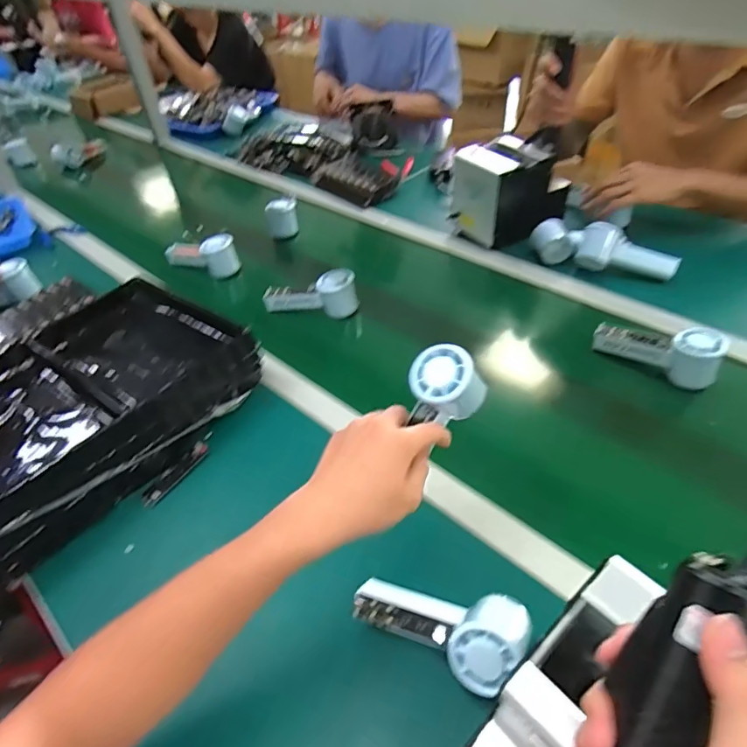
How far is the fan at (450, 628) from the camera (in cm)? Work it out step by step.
Endpoints: (368, 578), (513, 673)
Actual size ≈ 15.1 cm
Size in the image = √((513 - 368)² + (673 - 578)²) = 173 px
Focal length ≈ 500 px
Depth = focal length × actual size / size in the image = 500 × 15.1 / 173 = 43.6 cm
